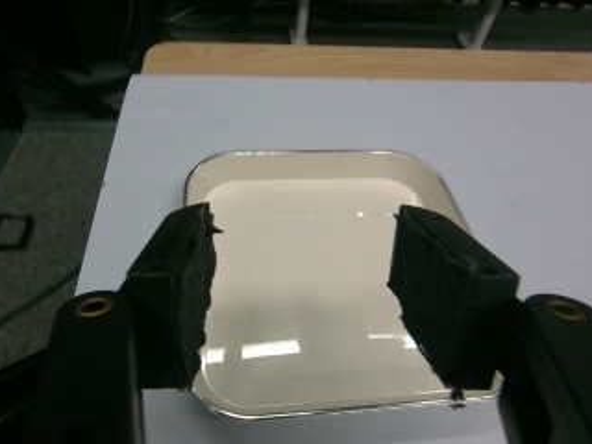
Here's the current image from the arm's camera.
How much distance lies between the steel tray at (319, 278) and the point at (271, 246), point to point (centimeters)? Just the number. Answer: 3.1
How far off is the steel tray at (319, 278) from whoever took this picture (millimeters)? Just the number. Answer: 211
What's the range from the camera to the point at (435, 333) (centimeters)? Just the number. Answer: 8.7
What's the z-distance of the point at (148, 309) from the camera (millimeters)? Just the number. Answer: 71
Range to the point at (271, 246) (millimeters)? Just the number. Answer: 220
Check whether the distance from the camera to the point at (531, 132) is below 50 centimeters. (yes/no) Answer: yes
